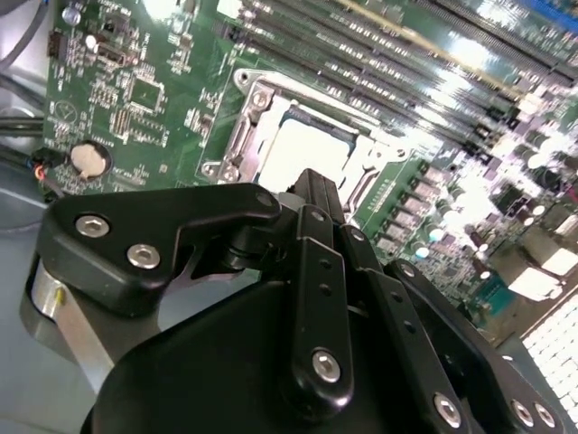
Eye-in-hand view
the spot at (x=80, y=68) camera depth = 0.188 metres.
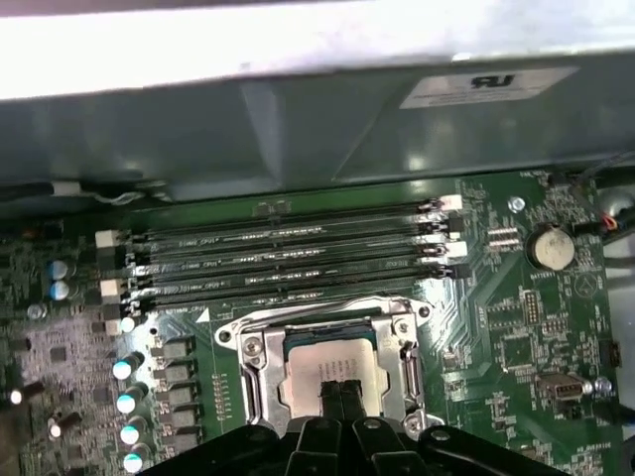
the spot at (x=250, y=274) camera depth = 0.183 metres.
